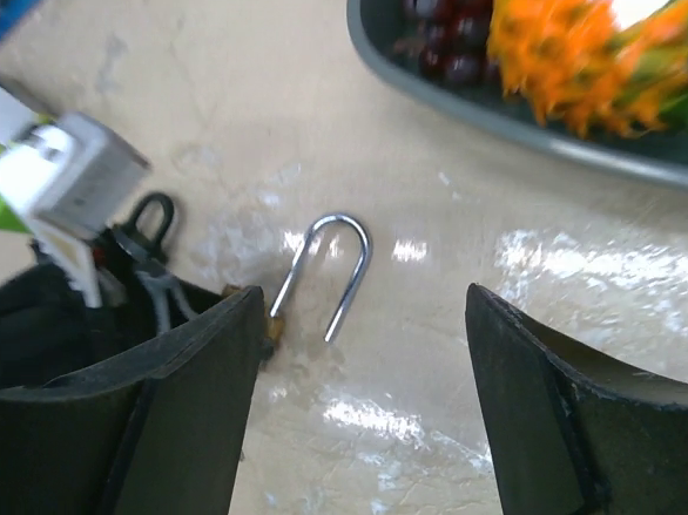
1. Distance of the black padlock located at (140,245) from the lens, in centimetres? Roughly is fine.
35 centimetres
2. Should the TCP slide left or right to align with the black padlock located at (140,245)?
left
